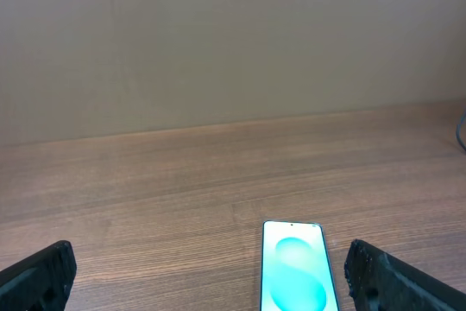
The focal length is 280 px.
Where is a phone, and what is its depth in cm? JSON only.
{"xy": [297, 288], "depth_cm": 26.4}
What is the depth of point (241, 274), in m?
0.29
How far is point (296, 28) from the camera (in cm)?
56.7
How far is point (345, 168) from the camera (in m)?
0.46
